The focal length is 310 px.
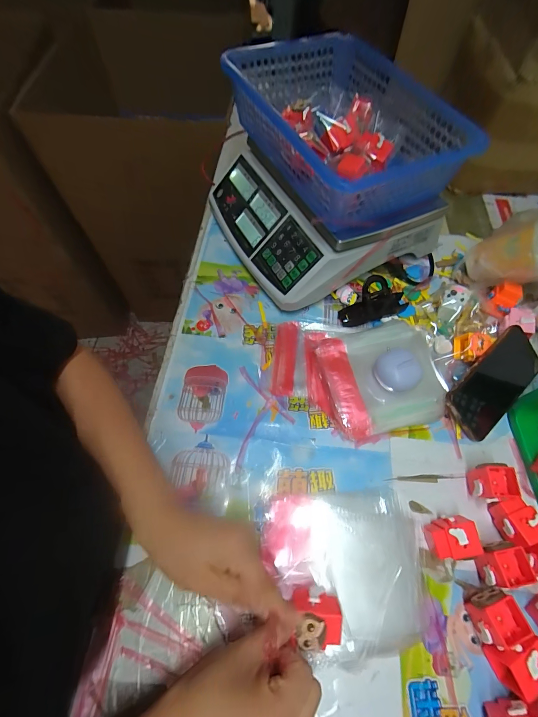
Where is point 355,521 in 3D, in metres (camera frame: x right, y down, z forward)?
(0.096, 0.181, 0.329)

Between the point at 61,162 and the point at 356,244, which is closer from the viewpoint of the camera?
the point at 356,244

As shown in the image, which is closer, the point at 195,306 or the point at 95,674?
the point at 95,674

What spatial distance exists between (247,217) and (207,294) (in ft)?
0.43

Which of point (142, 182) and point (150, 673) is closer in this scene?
point (150, 673)

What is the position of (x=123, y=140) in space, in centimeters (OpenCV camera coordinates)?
(-32.3, -48.2, 75.5)

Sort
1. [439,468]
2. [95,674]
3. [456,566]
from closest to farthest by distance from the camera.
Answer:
1. [95,674]
2. [456,566]
3. [439,468]

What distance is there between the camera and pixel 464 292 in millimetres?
445

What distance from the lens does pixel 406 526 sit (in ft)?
1.08

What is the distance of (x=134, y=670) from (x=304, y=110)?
670 mm

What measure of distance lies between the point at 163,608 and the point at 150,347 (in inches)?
41.84

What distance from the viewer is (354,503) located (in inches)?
13.43

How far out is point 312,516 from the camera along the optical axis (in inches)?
13.24

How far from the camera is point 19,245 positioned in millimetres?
863

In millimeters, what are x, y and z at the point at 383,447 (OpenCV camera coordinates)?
(145, 113, 382)

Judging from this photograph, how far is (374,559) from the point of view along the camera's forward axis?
310mm

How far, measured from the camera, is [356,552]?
1.030ft

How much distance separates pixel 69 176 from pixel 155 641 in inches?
41.83

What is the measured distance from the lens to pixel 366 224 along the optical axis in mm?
405

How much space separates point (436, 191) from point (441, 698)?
564 mm

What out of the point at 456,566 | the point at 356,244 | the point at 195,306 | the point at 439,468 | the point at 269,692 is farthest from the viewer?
the point at 195,306

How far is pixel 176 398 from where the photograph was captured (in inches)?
16.20

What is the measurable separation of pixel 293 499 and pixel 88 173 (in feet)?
3.20
